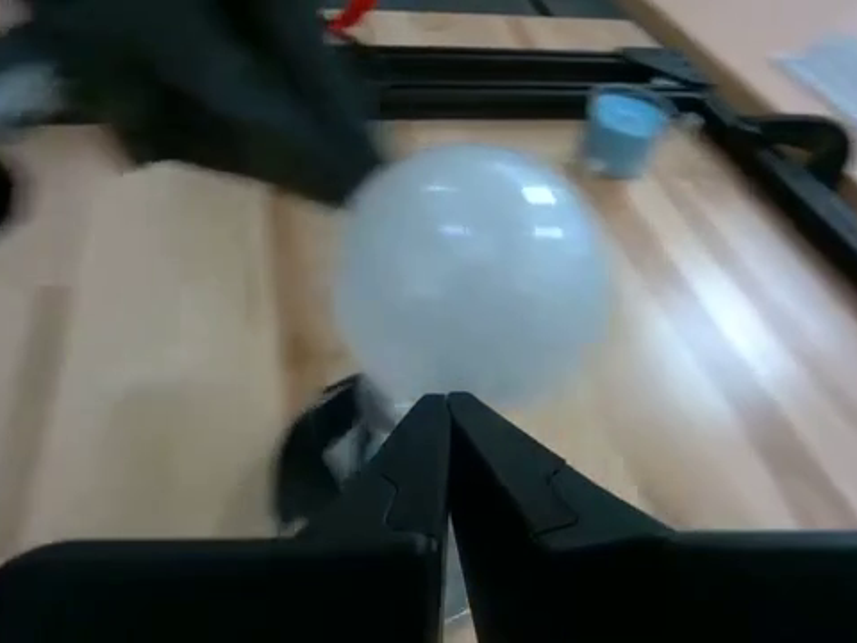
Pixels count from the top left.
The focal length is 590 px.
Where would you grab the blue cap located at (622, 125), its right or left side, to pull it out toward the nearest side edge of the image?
Right.
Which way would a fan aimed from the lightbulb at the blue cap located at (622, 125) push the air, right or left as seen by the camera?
Right.
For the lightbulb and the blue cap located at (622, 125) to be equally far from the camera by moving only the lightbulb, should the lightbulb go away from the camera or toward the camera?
Away from the camera.
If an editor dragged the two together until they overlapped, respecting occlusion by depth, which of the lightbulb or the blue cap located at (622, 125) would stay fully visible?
The lightbulb.
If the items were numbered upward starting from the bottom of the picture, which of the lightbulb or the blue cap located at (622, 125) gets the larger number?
The blue cap.
